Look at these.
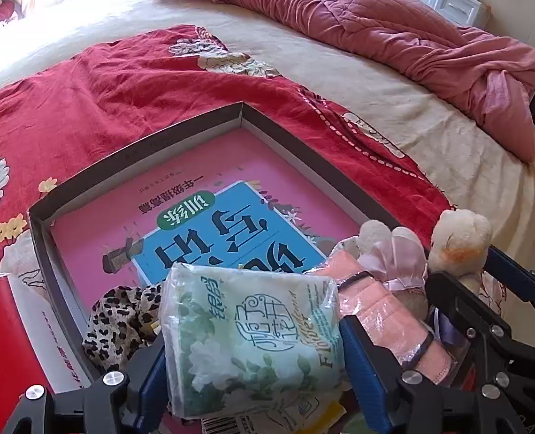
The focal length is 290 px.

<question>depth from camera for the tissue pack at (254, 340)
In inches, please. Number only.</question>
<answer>3.5</answer>
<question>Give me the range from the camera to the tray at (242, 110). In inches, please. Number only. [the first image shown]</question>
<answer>10.9</answer>
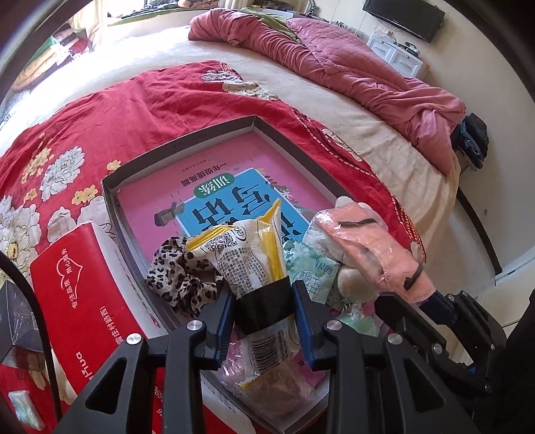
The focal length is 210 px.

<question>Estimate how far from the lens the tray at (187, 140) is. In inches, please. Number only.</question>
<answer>8.7</answer>
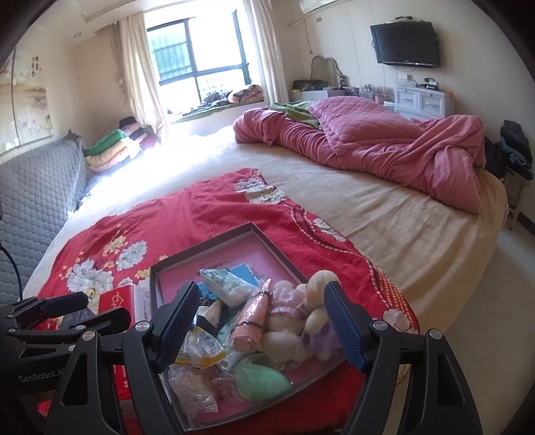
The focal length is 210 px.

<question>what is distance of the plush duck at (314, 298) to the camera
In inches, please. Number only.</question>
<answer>7.8</answer>
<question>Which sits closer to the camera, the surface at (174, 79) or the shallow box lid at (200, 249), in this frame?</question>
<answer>shallow box lid at (200, 249)</answer>
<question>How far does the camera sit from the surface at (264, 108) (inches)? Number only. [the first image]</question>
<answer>12.5</answer>
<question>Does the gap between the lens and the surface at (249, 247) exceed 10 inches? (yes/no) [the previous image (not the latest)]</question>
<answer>no</answer>
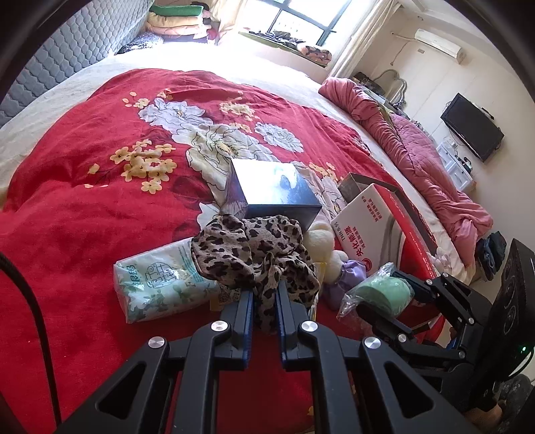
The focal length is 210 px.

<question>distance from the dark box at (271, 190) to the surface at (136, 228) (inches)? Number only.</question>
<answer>5.1</answer>
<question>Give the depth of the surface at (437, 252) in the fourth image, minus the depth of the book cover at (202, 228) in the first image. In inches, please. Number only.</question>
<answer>3.8</answer>
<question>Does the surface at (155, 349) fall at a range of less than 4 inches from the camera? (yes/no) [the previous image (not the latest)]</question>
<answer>yes</answer>
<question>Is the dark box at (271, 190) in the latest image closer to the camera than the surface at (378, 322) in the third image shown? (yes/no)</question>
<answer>no</answer>
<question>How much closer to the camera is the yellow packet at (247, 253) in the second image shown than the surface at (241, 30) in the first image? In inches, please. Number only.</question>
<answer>16.6</answer>
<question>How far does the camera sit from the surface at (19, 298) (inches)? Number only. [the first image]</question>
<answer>3.7</answer>
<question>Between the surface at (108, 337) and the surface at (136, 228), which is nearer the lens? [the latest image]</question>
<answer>surface at (108, 337)</answer>
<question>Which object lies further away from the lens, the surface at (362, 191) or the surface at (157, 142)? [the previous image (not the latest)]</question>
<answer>surface at (157, 142)</answer>
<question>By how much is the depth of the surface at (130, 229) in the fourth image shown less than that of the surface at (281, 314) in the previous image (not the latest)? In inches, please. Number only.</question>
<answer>2.1</answer>
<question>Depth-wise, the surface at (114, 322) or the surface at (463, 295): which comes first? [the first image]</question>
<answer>surface at (463, 295)</answer>
